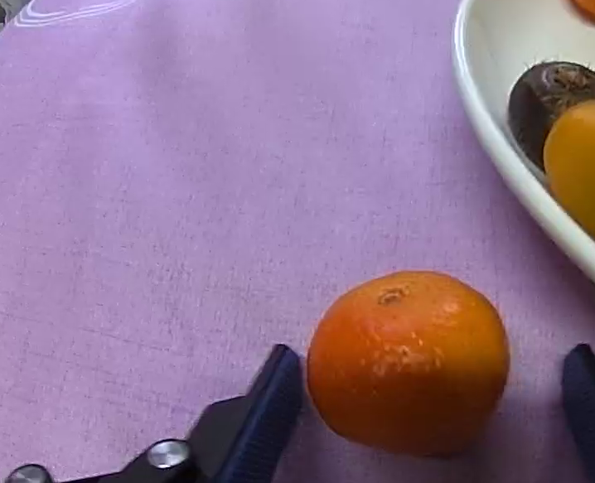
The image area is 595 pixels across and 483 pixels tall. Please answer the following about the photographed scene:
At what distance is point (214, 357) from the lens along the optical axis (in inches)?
5.29

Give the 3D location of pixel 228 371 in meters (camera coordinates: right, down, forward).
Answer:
(-0.019, 0.034, 0.131)

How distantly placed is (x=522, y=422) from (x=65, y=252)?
0.500 feet

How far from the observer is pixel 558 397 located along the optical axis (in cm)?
10.7

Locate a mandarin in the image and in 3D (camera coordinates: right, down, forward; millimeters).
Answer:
(409, 360), at (21, 23, 93)

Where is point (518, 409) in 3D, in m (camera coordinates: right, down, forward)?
(0.050, 0.041, 0.108)

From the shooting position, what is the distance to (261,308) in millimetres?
139

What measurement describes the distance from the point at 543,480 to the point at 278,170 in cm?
12.1

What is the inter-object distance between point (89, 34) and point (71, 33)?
17mm

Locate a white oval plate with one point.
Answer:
(521, 15)

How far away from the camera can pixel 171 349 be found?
13.9cm

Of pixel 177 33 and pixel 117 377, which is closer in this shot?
pixel 117 377

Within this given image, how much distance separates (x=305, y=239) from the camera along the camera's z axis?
14.9 cm

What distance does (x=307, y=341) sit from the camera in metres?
0.131

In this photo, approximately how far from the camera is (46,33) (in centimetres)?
27.3

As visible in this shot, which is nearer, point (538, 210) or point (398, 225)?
point (538, 210)

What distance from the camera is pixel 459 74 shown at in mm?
129

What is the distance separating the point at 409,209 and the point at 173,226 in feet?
0.248

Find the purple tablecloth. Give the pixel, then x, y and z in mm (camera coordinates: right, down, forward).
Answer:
[148, 147], at (-58, -35, 189)

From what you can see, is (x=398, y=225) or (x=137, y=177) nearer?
(x=398, y=225)
